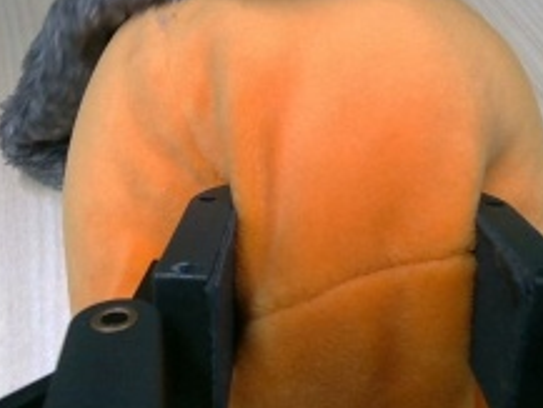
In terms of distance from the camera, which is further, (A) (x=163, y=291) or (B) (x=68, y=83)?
(B) (x=68, y=83)

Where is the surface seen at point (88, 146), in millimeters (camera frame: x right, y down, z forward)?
(-33, -10, 99)

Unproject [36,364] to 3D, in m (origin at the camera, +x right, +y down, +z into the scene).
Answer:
(-0.070, 0.048, 0.167)

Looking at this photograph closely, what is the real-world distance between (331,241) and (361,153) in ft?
0.046

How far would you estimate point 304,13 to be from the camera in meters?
0.088

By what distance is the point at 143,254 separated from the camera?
93 mm

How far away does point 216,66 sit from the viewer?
8.8 centimetres

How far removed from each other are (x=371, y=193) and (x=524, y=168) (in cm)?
3.7

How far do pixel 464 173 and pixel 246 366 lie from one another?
0.148 ft

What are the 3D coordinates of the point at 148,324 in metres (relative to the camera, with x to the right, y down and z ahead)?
(-0.015, 0.014, 0.067)

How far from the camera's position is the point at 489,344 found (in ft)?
0.260

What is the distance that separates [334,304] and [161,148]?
39 millimetres

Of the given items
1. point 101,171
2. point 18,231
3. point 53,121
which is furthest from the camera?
point 18,231

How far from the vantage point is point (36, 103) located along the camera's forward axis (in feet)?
0.489

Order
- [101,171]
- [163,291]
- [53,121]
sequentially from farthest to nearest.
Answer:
[53,121] → [101,171] → [163,291]

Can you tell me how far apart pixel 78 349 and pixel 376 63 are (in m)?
0.059

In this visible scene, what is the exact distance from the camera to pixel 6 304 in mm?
176

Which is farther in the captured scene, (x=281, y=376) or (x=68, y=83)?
(x=68, y=83)

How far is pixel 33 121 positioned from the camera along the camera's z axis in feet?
0.510

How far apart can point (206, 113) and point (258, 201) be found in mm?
18

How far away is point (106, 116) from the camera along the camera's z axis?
0.319ft

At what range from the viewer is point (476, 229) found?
3.32 inches

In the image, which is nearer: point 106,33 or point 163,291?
point 163,291
